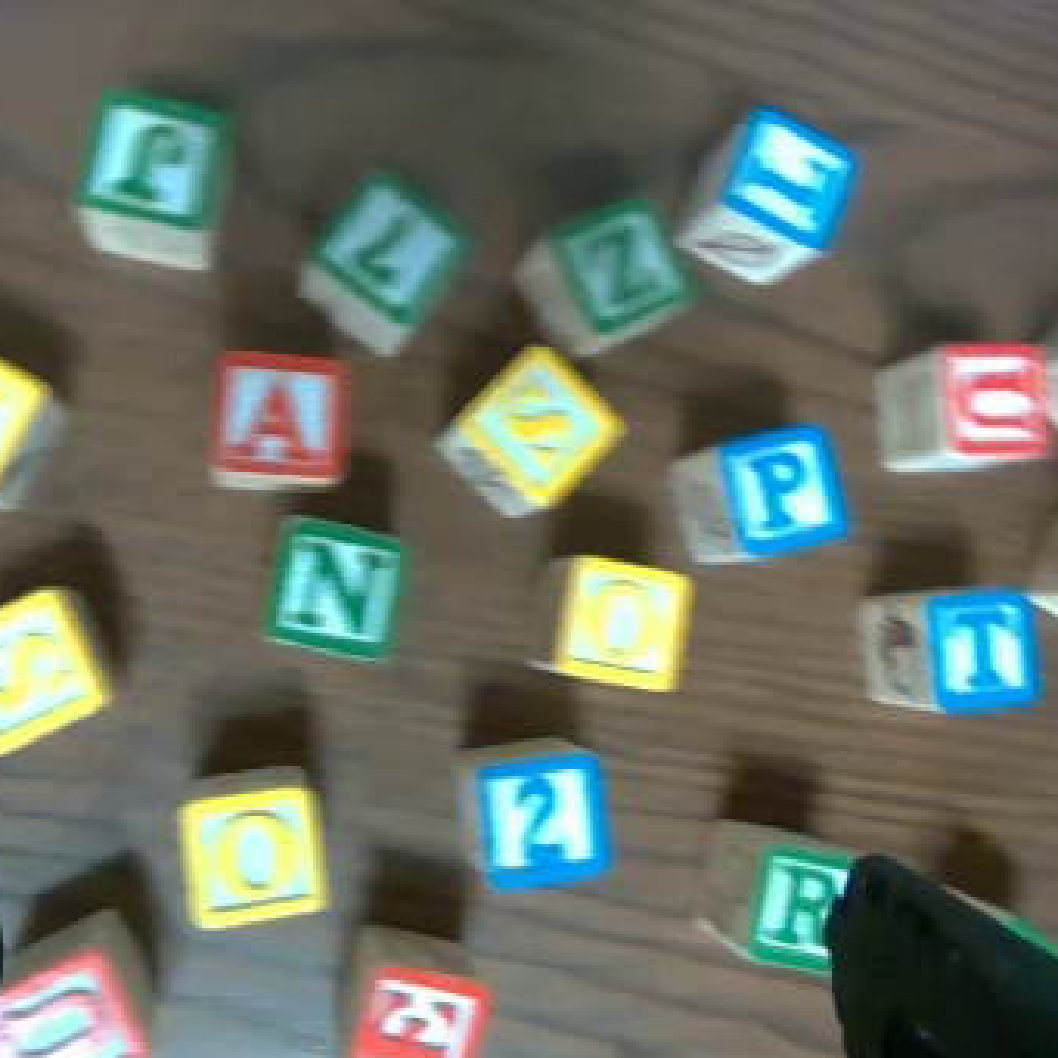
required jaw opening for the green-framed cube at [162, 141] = 3.2 cm
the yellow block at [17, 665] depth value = 22.8 cm
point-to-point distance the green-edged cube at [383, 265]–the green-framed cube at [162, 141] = 5.9 cm
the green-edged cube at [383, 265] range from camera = 24.5 cm
